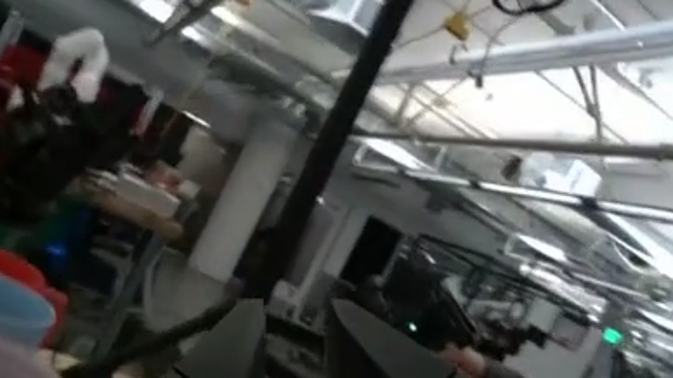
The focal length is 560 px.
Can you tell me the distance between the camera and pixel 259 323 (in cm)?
9.0

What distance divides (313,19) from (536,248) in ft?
8.040

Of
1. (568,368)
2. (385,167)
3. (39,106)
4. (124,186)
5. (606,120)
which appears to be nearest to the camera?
(39,106)

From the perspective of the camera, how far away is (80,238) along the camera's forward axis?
8.440 feet

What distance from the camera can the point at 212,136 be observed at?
461.9cm

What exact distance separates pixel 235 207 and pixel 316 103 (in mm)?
1110

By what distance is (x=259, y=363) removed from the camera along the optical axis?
76 mm

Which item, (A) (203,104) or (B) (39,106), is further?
(A) (203,104)

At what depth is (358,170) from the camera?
15.531ft

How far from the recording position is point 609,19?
124.93 inches

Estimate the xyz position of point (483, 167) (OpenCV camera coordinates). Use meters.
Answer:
(1.120, -0.160, 4.634)

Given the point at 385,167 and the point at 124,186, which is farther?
the point at 385,167

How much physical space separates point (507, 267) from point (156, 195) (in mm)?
3042

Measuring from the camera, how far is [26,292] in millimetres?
358

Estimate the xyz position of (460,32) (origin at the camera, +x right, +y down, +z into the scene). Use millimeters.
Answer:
(391, -507, 1948)

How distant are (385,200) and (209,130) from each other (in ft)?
5.147

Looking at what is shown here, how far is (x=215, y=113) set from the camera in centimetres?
462.8

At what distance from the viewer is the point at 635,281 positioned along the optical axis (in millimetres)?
4563

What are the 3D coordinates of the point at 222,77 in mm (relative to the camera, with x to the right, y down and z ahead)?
(-950, -922, 4637)

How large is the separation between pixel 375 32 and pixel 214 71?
13.120 feet

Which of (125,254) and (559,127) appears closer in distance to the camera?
(125,254)

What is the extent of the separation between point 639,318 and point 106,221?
390.7cm

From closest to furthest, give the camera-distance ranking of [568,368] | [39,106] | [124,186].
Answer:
[39,106], [124,186], [568,368]
